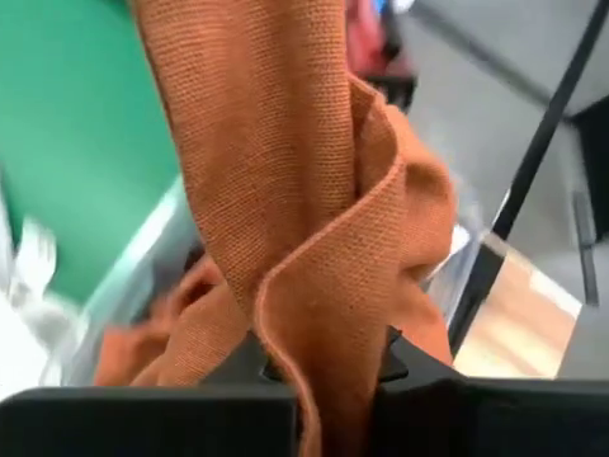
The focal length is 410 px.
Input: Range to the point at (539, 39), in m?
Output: About 1.833 m
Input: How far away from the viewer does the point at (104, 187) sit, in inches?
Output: About 14.4 in
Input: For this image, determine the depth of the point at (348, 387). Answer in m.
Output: About 0.067 m
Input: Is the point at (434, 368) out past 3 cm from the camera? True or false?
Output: True
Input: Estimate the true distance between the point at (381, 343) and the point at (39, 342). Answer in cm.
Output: About 28.2 cm
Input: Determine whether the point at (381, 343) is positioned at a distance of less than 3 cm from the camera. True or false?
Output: False
